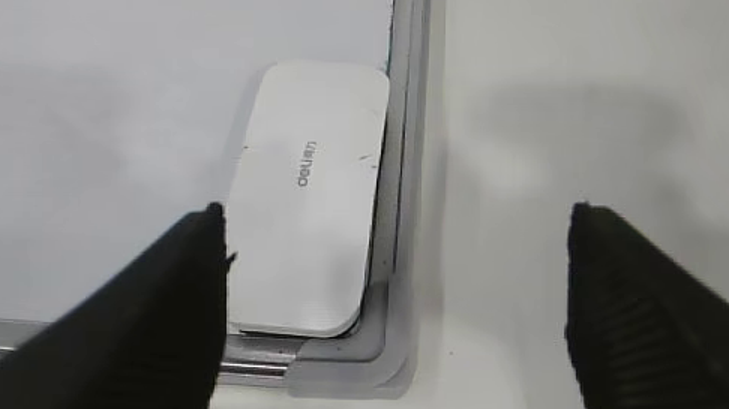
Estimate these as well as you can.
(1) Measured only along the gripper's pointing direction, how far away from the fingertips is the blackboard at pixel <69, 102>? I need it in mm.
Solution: About 249mm
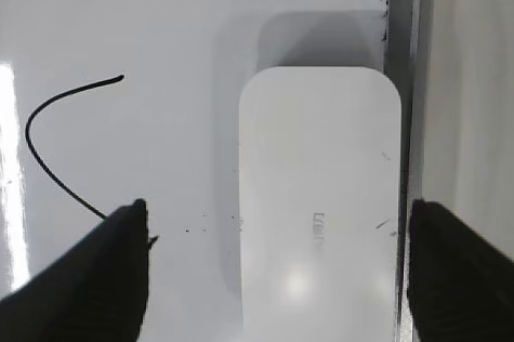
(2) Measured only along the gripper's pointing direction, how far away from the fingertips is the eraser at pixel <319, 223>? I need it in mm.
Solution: About 71mm
